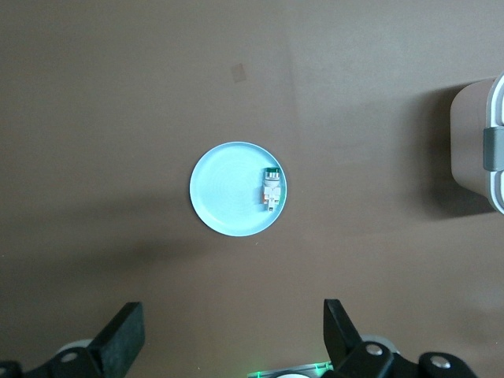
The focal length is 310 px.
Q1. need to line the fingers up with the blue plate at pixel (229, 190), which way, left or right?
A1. left

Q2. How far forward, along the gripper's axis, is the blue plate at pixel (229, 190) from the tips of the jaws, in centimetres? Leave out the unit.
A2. 43.8

